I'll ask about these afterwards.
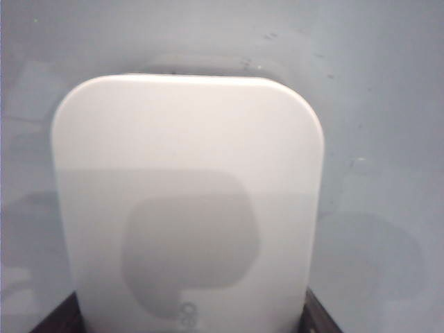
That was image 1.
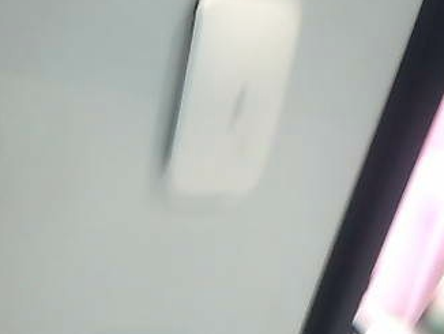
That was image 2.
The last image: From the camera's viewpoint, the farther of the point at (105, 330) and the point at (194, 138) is the point at (105, 330).
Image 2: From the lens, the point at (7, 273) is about 0.421 m away.
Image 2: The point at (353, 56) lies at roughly 0.418 m from the camera.
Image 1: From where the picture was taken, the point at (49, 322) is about 0.080 m away.
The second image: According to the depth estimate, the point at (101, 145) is 0.399 m from the camera.
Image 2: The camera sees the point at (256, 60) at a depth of 0.368 m.
